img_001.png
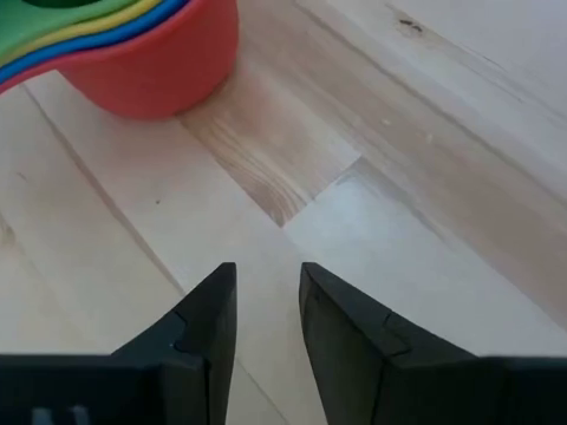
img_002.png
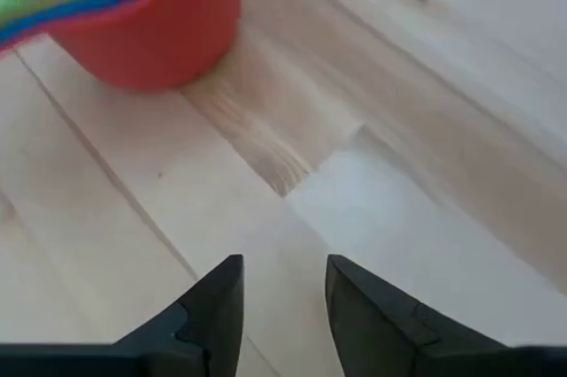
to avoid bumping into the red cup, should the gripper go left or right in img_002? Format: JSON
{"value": "right"}
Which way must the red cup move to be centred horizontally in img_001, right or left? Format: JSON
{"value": "right"}
